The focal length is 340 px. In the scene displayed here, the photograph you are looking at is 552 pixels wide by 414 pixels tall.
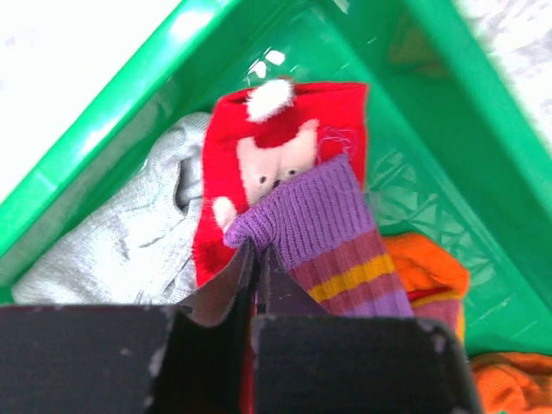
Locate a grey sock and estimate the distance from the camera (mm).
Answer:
(113, 242), 159 mm

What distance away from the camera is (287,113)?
133 mm

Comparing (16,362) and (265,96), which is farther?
(265,96)

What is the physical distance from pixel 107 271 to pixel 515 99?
0.18 meters

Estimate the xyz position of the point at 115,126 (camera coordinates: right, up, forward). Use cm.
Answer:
(-4.9, 2.5, 10.2)

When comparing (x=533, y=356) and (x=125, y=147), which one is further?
(x=533, y=356)

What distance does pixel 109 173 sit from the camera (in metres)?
0.14

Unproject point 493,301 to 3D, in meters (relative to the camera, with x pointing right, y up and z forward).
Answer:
(0.130, -0.055, 0.198)

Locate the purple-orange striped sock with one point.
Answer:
(336, 234)

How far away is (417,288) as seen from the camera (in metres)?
0.18

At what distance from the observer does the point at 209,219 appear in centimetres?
14.6

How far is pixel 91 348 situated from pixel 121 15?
0.513 ft

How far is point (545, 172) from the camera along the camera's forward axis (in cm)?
11.1

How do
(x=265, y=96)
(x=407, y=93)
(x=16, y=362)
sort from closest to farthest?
(x=16, y=362) < (x=265, y=96) < (x=407, y=93)

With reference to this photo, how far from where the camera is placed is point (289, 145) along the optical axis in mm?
142

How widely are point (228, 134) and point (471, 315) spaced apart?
0.589 ft

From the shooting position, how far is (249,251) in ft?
0.42

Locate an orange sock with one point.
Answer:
(431, 272)

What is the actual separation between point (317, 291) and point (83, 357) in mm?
127

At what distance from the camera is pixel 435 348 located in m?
0.03
